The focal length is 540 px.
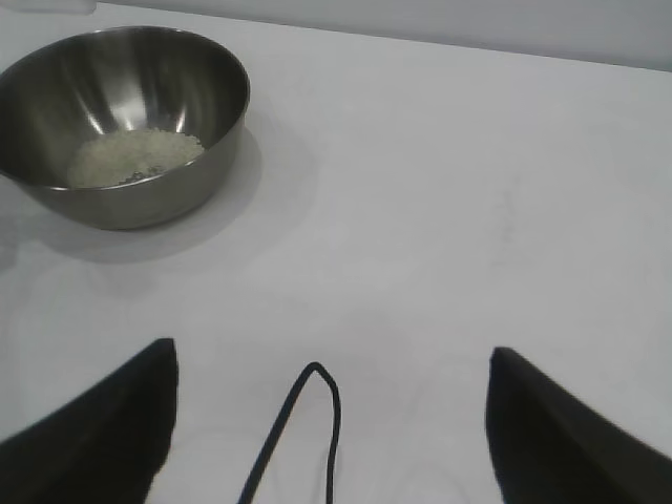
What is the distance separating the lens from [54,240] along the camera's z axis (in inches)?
13.44

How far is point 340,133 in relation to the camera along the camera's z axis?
422 millimetres

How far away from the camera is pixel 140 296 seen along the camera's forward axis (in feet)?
1.04

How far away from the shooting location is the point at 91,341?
0.30 metres

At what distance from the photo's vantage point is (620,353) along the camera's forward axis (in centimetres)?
30.4

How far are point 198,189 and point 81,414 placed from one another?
0.26m

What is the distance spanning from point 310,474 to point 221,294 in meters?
0.12

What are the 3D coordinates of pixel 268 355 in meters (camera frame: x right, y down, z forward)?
(-0.039, 0.063, 0.295)

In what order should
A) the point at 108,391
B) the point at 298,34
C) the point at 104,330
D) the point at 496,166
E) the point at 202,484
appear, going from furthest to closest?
the point at 298,34 > the point at 496,166 > the point at 104,330 > the point at 202,484 > the point at 108,391

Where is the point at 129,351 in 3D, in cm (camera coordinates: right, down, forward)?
(-11.4, 6.0, 29.4)

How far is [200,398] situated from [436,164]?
234 mm

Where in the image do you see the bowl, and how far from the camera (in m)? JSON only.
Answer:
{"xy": [198, 100], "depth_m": 0.397}

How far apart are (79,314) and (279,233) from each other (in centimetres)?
12.6

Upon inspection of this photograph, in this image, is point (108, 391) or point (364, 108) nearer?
point (108, 391)

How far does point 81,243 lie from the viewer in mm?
341

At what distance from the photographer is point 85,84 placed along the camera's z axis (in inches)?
15.18

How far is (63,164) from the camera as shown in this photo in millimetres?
371

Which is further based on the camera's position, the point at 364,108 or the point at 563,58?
the point at 563,58
